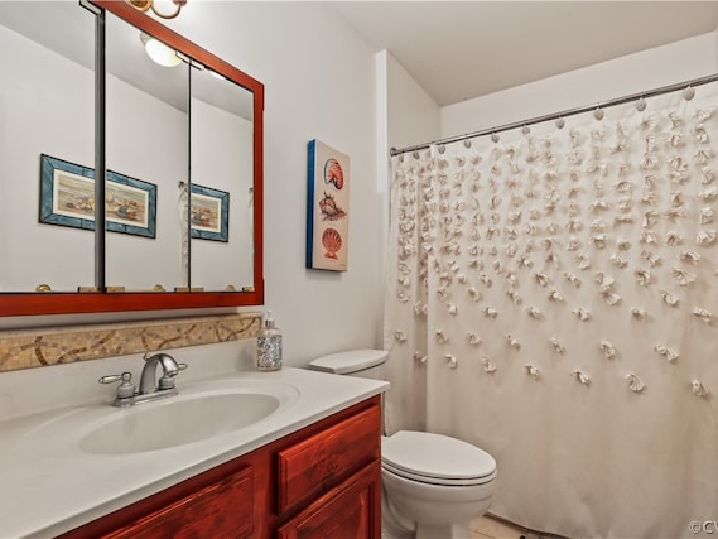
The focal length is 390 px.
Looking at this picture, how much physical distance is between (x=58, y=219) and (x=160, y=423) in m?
0.54

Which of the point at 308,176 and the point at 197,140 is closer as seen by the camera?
the point at 197,140

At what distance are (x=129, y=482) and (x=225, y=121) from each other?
112 cm

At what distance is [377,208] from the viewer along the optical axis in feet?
7.42

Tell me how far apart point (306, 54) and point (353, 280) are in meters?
1.08

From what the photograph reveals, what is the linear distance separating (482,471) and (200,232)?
4.33ft

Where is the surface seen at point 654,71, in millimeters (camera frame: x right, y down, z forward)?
(1717, -1152, 2219)

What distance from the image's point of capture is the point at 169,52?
1172 millimetres

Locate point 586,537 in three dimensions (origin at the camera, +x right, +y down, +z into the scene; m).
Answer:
(0.99, 1.17, 1.67)

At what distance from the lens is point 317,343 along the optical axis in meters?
1.74

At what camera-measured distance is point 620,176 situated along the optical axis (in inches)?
63.3

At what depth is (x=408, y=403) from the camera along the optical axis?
82.8 inches

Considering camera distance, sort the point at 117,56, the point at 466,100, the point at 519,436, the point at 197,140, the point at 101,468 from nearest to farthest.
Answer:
the point at 101,468
the point at 117,56
the point at 197,140
the point at 519,436
the point at 466,100

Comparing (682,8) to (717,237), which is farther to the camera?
(682,8)

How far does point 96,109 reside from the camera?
3.26ft

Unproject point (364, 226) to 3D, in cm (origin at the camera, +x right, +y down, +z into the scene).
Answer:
(3, -24, 214)

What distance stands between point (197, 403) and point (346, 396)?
1.33ft

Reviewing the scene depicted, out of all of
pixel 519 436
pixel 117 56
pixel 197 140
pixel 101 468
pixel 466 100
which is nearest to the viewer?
pixel 101 468

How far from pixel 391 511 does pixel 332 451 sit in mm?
1057

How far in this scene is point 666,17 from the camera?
6.39 ft

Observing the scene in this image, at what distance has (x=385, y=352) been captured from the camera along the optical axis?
193 cm

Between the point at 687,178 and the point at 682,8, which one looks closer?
the point at 687,178

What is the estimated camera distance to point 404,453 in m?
1.61
